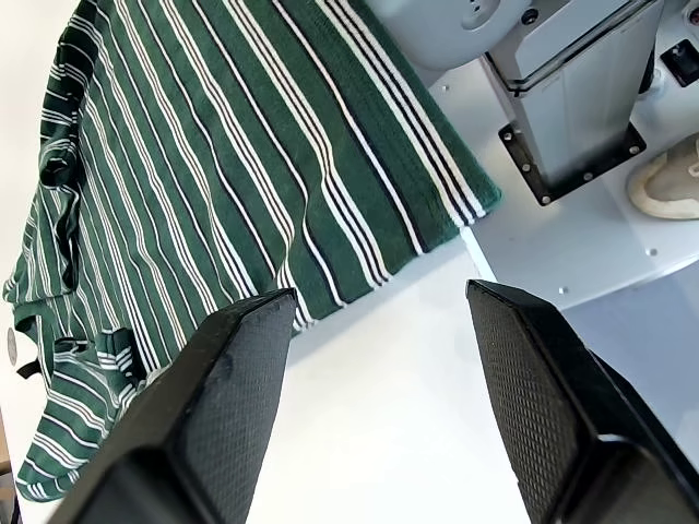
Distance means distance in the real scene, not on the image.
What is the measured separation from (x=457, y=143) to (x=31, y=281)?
47.3 centimetres

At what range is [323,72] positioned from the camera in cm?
15.7

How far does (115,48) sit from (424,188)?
1.137 feet

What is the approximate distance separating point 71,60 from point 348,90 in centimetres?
35.3

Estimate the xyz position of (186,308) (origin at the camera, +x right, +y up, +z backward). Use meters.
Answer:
(-0.125, -0.020, -0.238)

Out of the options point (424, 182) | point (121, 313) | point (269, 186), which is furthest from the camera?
point (121, 313)

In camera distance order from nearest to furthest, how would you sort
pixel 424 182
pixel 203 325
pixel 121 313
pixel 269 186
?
pixel 203 325
pixel 424 182
pixel 269 186
pixel 121 313

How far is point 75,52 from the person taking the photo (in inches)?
12.49

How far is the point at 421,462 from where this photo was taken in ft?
0.60

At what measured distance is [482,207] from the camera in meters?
0.12

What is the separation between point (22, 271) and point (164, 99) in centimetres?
29.9

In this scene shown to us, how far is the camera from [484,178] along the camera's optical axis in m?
0.12

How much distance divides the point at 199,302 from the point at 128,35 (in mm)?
245

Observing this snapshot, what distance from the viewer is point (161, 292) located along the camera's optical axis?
0.26 meters

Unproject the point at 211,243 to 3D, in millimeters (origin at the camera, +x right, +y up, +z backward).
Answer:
(-99, 24, -219)

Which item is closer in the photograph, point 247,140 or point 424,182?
point 424,182

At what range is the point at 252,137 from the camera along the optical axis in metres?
0.19

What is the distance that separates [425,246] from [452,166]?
3.2 cm

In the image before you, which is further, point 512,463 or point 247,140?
point 247,140

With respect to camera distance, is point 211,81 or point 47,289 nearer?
point 211,81

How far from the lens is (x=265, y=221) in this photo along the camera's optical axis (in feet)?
0.63

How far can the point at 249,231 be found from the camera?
0.659ft

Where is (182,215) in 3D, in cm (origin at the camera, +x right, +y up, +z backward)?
(-12.8, 4.7, -23.9)
